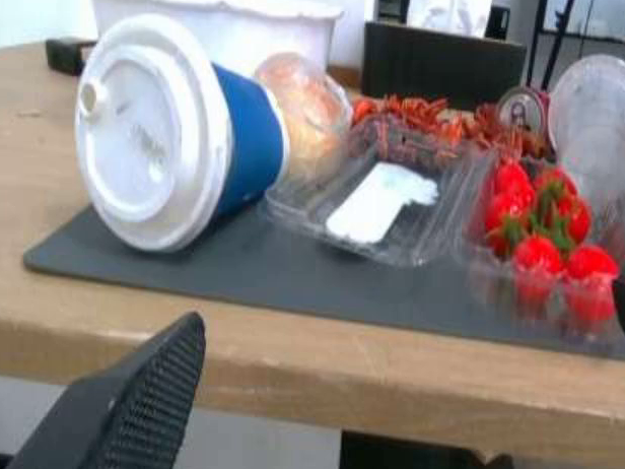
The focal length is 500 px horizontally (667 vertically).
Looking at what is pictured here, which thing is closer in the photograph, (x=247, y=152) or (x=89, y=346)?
(x=89, y=346)

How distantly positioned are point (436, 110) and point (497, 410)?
13.52 inches

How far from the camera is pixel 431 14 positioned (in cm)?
70.4

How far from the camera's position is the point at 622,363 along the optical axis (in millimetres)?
213

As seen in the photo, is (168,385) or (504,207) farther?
(504,207)

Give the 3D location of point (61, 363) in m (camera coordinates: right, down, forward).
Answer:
(-0.103, 0.041, 0.214)

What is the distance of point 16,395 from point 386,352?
1079 mm

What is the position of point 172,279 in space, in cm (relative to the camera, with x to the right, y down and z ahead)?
(-6.6, 1.7, 24.7)

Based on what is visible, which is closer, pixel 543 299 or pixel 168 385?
pixel 168 385

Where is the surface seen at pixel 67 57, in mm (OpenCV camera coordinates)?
(-278, -151, 606)

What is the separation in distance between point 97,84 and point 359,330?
15.5 centimetres

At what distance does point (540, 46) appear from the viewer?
7.995 feet

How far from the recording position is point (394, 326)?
0.745 feet

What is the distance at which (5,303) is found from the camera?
0.22 meters

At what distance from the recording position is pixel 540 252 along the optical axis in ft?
0.77

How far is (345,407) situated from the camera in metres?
0.20

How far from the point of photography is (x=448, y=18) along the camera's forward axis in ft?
2.30

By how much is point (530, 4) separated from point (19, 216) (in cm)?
261.6

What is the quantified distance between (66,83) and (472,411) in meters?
0.53

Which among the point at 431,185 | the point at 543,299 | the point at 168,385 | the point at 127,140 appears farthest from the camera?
the point at 431,185

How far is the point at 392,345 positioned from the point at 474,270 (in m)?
0.05

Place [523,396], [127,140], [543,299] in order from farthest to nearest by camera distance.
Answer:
[127,140]
[543,299]
[523,396]

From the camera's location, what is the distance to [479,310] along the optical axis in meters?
0.24
